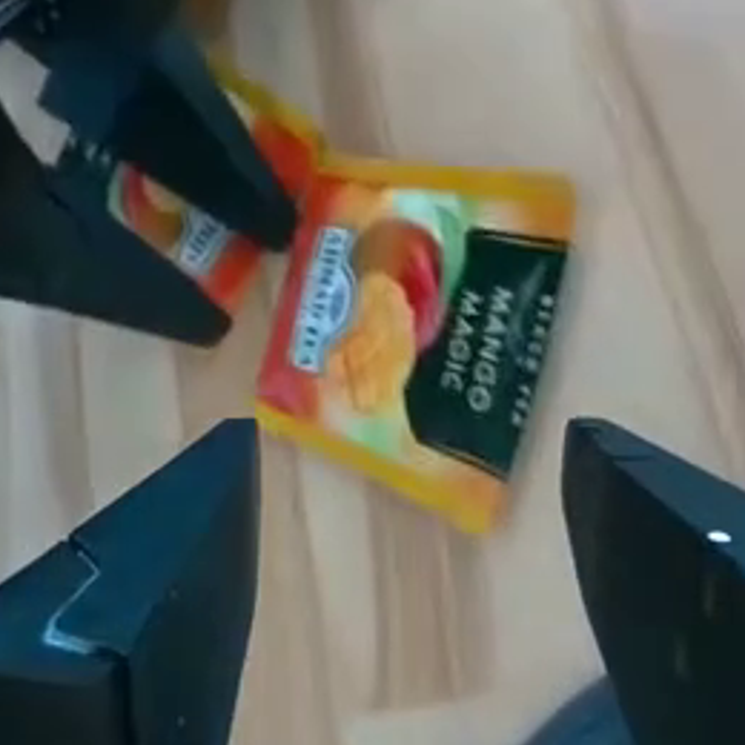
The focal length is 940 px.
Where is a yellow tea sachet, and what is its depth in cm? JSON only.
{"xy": [414, 325], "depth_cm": 19.2}
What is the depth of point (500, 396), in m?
0.17
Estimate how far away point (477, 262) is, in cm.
18.3
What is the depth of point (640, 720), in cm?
8.8
